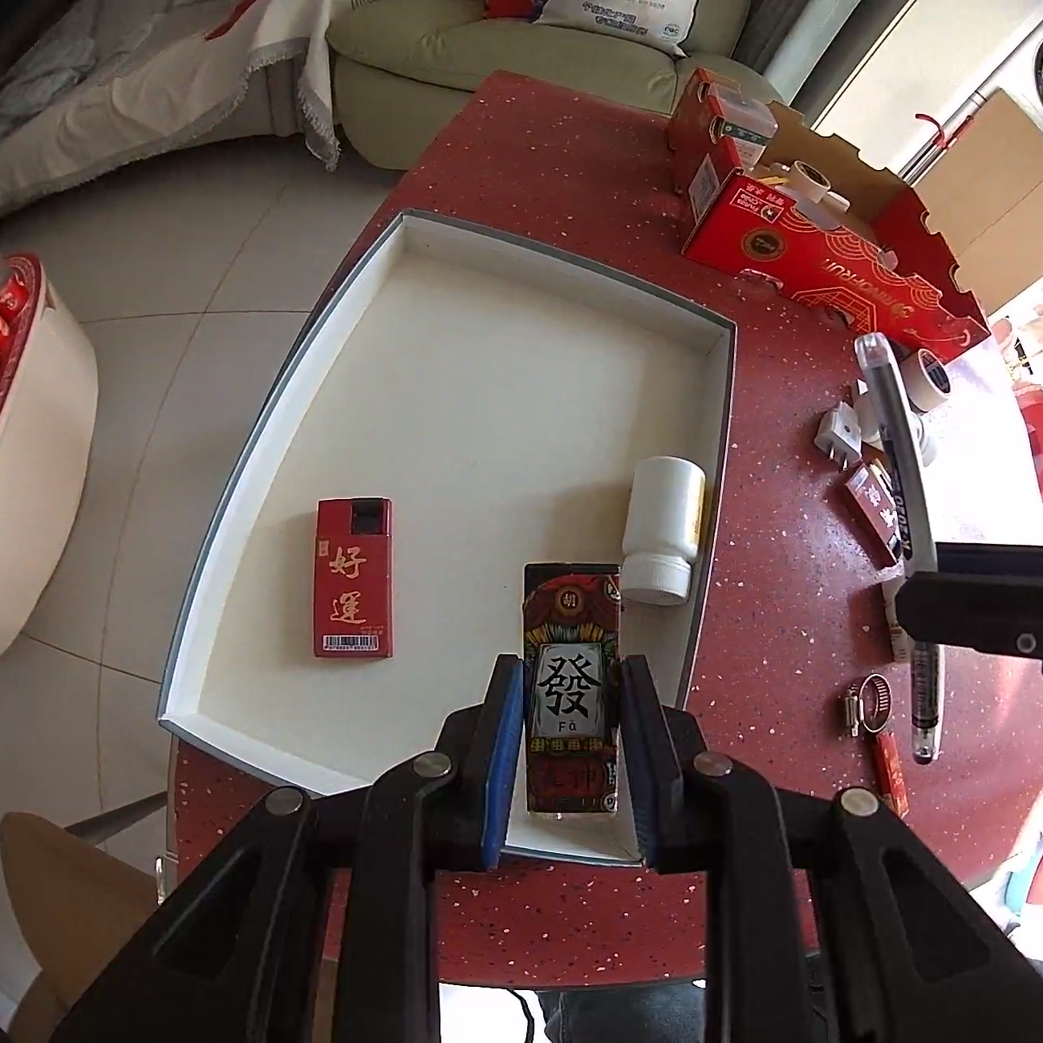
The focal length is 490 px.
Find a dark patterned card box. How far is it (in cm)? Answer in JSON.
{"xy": [573, 689], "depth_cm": 11.9}
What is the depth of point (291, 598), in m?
0.198
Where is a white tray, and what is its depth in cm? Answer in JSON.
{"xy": [438, 240], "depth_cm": 24.4}
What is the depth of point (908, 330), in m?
0.332
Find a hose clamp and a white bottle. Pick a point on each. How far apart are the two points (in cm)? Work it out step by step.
Hose clamp: at (866, 703), depth ~ 26.7 cm
White bottle: at (663, 529), depth ~ 21.4 cm
Gap in the image plane ~ 18.6 cm
Depth gap = 26.7 - 21.4 = 5.3 cm
Distance = sqrt(gap in the image plane**2 + depth gap**2) = sqrt(18.6**2 + 5.3**2) = 19.3 cm
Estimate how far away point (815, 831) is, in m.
0.066
